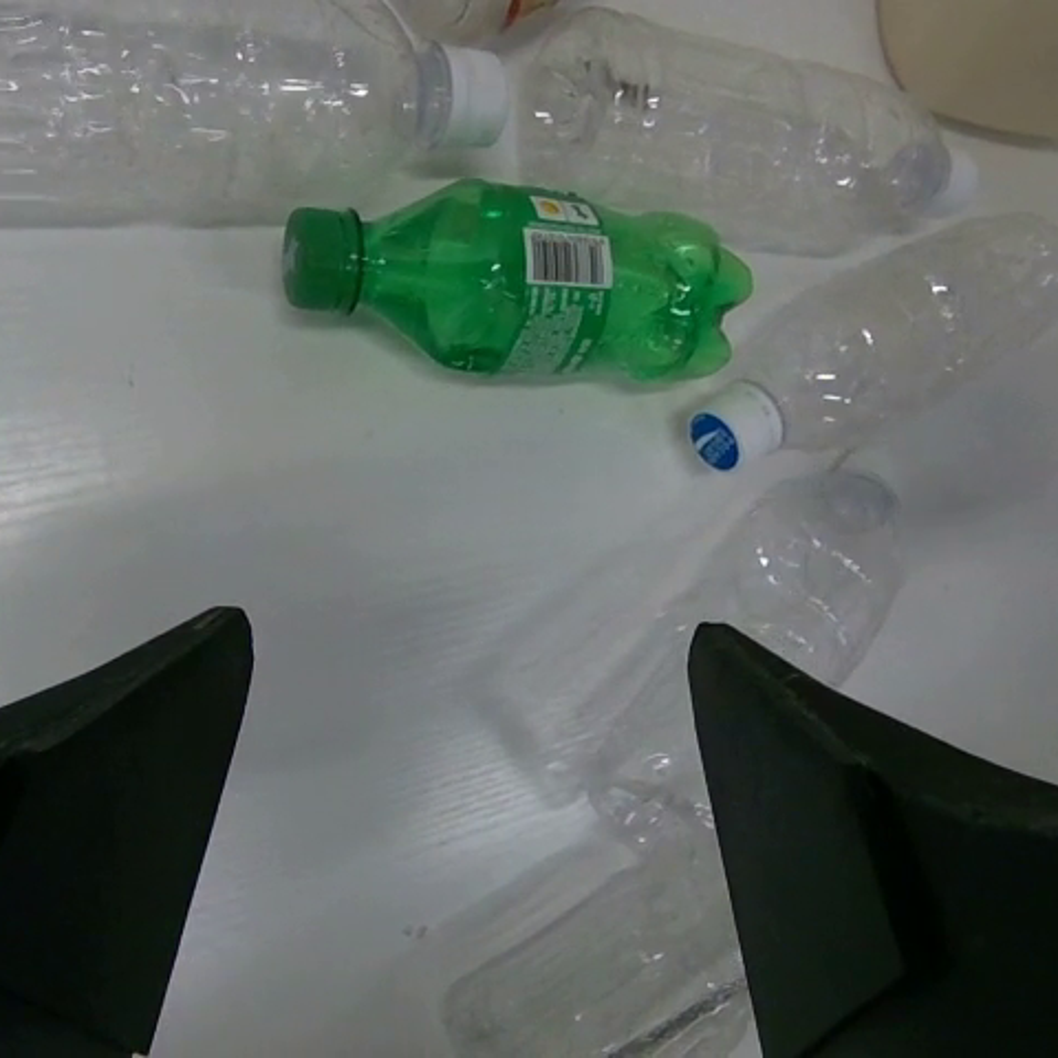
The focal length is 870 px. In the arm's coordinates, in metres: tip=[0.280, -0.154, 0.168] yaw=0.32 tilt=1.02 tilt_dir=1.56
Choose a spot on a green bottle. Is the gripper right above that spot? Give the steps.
Green bottle: at (508, 281)
Where the gripper would land: (265, 607)
Gap right in the picture ≈ 0.056 m
Gap up in the picture ≈ 0.100 m
Picture right, in the arm's axes = (cos(yaw), sin(yaw)) = (cos(0.32), sin(0.32)) = (0.949, 0.315)
Picture up, in the arm's axes = (-sin(yaw), cos(yaw)) = (-0.315, 0.949)
Move = gap right × picture right + gap up × picture up = 0.056 × (0.949, 0.315) + 0.100 × (-0.315, 0.949) = (0.022, 0.113) m
Target = tip + move = (0.280, -0.154) + (0.022, 0.113) = (0.302, -0.041) m
Length of the move = √(0.022² + 0.113²) = 0.115 m
Lined up (within 0.02 m)? 0.115 ≥ 0.02, so no
